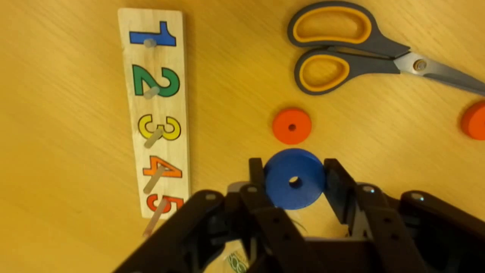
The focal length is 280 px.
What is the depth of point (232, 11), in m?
0.233
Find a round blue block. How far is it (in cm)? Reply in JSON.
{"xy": [293, 163], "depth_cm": 15.7}
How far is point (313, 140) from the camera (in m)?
0.279
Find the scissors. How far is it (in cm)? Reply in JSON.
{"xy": [399, 60], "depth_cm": 23.7}
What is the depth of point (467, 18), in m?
0.226
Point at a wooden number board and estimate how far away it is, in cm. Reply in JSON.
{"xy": [150, 27], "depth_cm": 22.8}
